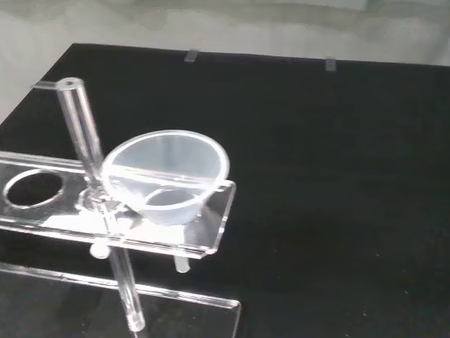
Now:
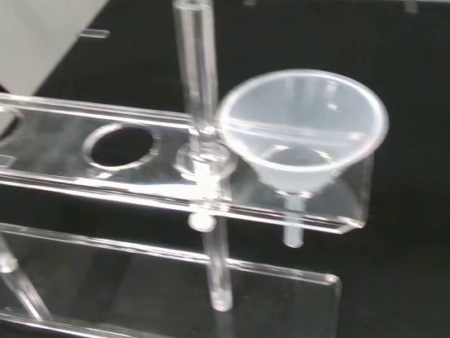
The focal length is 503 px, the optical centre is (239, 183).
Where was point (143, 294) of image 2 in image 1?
[68, 318]
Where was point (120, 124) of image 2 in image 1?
[36, 170]
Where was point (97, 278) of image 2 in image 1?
[29, 304]
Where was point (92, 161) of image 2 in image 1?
[8, 201]
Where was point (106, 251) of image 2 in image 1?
[40, 281]
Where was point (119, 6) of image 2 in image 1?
[75, 60]
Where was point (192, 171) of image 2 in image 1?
[90, 209]
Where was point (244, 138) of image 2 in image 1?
[126, 183]
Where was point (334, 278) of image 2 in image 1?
[236, 303]
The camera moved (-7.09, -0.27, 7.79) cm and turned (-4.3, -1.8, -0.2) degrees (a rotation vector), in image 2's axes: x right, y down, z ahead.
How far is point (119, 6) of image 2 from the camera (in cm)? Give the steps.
In image 1: (75, 60)
Lens distortion: small
Without the rotation = (75, 60) rotated by (4.3, 1.8, 0.2) degrees = (90, 20)
Disparity in x = 90 − 119 = -29 px
Pixels from centre = 90 − 239 = -149 px
Depth = (focal length × move right − pixels from centre × move ahead) ÷ disparity = (503 × (-7.09) − (-149) × 7.79) ÷ (-29) = (-3566.27 − (-1160.71)) ÷ (-29) = -2405.56 ÷ (-29) = 83.0 cm
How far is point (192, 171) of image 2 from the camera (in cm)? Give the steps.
In image 1: (90, 209)
Lens distortion: small
Without the rotation = (90, 209) rotated by (4.3, 1.8, 0.2) degrees = (107, 171)
Disparity in x = 107 − 192 = -85 px
Pixels from centre = 107 − 239 = -132 px
Depth = (focal length × move right − pixels from centre × move ahead) ÷ disparity = (503 × (-7.09) − (-132) × 7.79) ÷ (-85) = (-3566.27 − (-1028.28)) ÷ (-85) = -2537.99 ÷ (-85) = 29.9 cm
